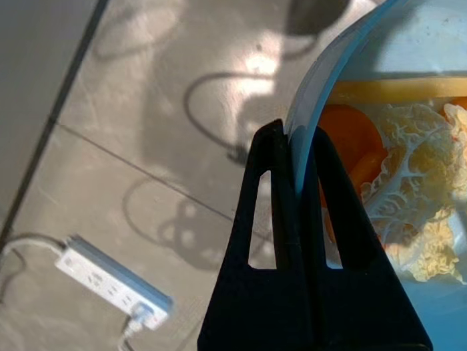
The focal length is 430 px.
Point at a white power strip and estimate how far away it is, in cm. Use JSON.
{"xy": [88, 266], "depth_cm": 72.1}
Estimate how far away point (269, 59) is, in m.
0.59
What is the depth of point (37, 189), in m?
0.70
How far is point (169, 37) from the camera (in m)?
0.59
